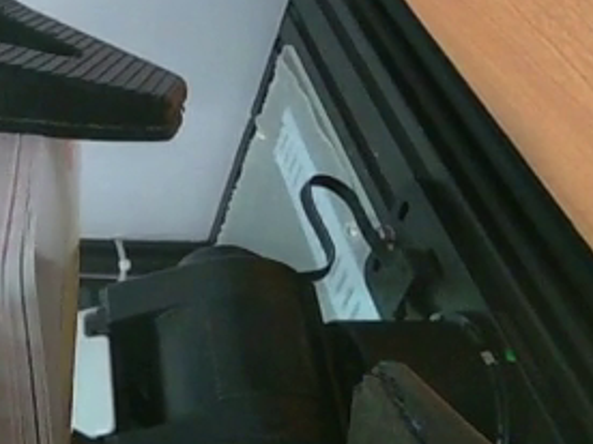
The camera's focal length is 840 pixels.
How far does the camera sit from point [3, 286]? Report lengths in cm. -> about 7.2 cm
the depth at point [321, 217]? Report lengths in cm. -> about 47.9 cm
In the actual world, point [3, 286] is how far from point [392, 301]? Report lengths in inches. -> about 13.5 in
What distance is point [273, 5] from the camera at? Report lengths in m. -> about 0.556 m
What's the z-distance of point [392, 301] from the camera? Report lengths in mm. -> about 406 mm
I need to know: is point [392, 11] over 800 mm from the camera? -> no
